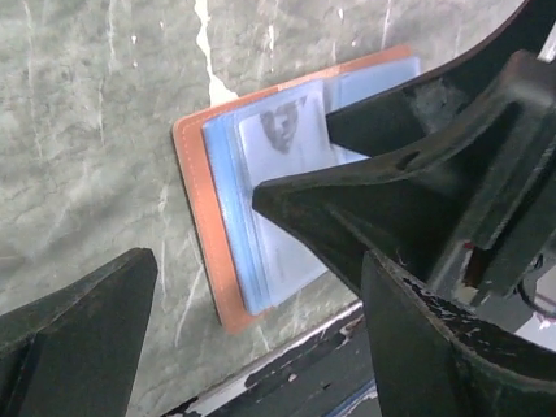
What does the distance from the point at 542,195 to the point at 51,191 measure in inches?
6.36

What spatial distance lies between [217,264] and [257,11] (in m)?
0.115

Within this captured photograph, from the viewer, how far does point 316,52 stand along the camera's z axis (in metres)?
0.252

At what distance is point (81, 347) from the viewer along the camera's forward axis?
0.336 ft

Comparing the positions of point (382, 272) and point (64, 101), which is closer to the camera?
point (382, 272)

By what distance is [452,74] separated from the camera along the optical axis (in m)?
0.211

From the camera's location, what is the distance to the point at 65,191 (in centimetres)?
18.4

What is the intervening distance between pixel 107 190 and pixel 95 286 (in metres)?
0.089

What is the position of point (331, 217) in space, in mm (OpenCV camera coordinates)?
(20, 3, 189)

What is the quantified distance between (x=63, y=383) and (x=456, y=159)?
11.3cm

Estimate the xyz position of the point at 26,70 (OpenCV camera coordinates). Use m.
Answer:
(-0.084, -0.046, 0.168)

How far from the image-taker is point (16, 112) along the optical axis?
0.551 ft

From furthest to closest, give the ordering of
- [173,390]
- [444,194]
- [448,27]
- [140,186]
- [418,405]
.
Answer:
1. [448,27]
2. [173,390]
3. [140,186]
4. [444,194]
5. [418,405]

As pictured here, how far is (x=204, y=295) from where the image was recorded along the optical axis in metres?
0.233

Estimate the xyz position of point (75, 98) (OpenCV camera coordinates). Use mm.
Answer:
(-72, -39, 180)

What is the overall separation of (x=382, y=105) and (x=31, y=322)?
18.3 cm

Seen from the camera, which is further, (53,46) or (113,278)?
(53,46)

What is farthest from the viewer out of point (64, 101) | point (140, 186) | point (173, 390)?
point (173, 390)

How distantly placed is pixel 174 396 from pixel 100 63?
148mm

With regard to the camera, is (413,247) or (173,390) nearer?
(413,247)

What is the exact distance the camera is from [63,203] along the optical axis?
0.184 m

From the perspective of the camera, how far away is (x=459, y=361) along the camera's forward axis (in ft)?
0.257

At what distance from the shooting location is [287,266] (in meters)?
0.256
